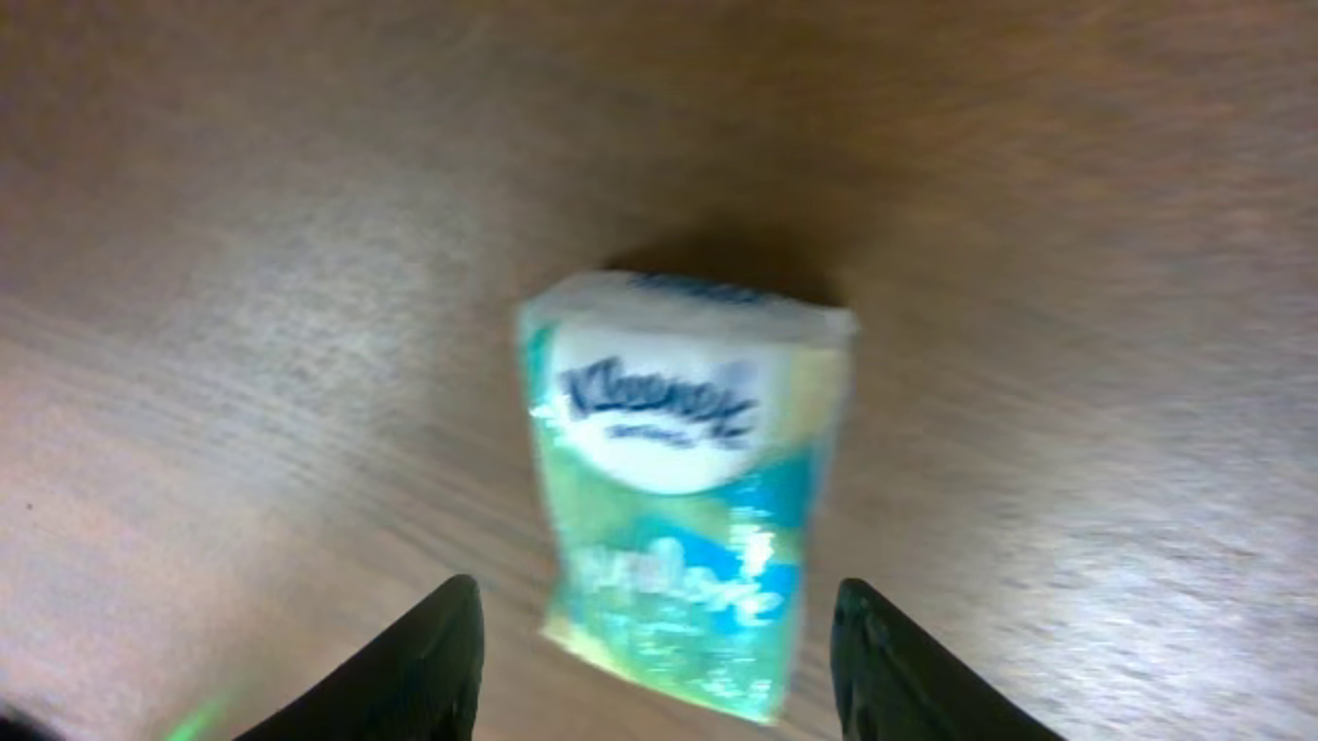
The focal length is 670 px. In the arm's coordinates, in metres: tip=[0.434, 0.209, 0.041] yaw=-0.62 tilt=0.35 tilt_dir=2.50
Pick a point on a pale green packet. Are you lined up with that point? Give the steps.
Pale green packet: pixel (688, 371)
Going straight down, the gripper lands at: (681, 554)
Error right in the picture ~ 0.000 m
Error up in the picture ~ 0.032 m
Picture right, in the arm's axes = (cos(yaw), sin(yaw)) = (cos(-0.62), sin(-0.62)) = (0.814, -0.581)
Picture up, in the arm's axes = (-sin(yaw), cos(yaw)) = (0.581, 0.814)
Move = error right * picture right + error up * picture up = 0.000 * (0.814, -0.581) + 0.032 * (0.581, 0.814) = (0.019, 0.026) m
New position = tip + move = (0.434, 0.209) + (0.019, 0.026) = (0.453, 0.235) m
Length of the move = sqrt(0.019**2 + 0.026**2) = 0.032 m
Lined up (within 0.02 m)? 0.032 >= 0.02, so no
